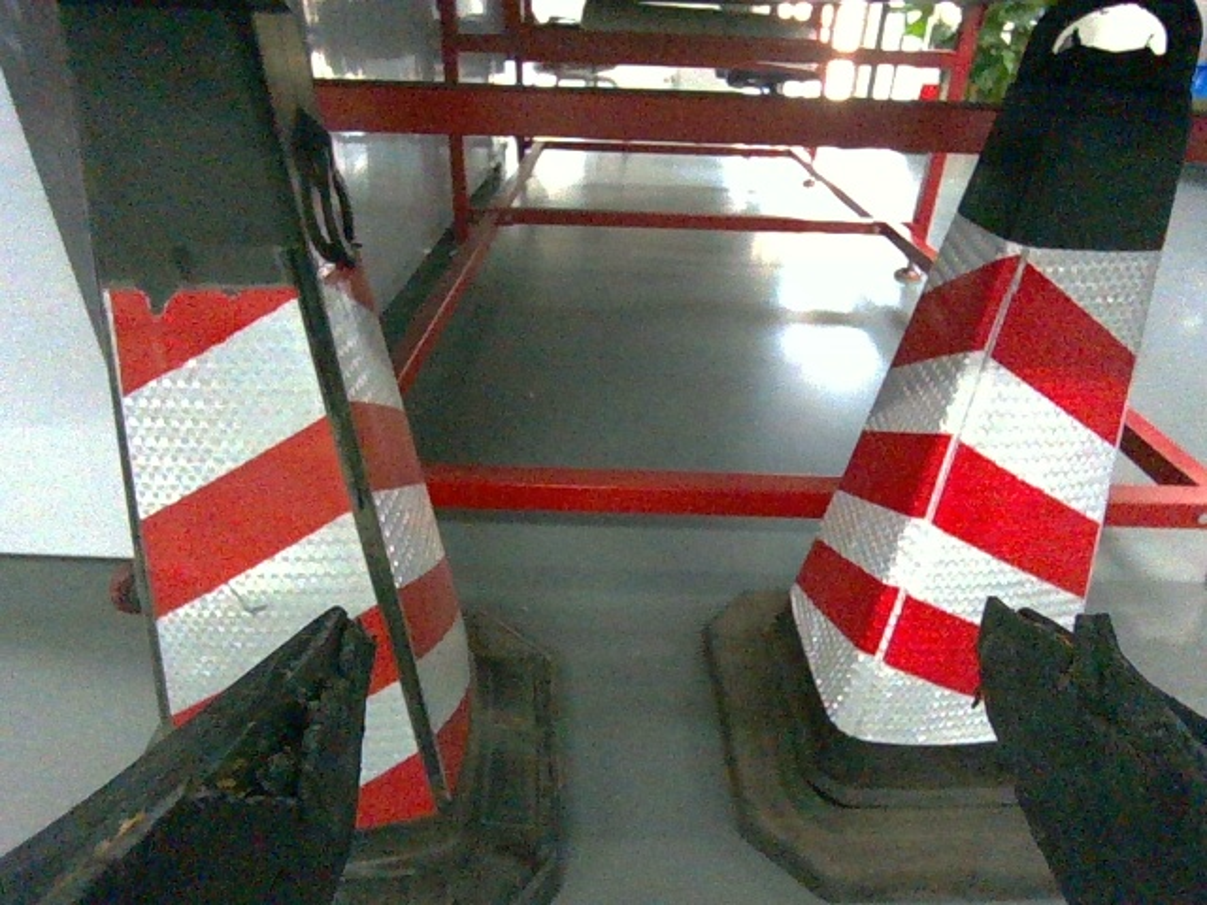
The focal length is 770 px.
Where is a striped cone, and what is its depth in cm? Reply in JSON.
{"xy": [974, 489], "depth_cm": 56.2}
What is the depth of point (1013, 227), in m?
0.498
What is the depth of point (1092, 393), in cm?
53.5
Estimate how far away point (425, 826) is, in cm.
59.2
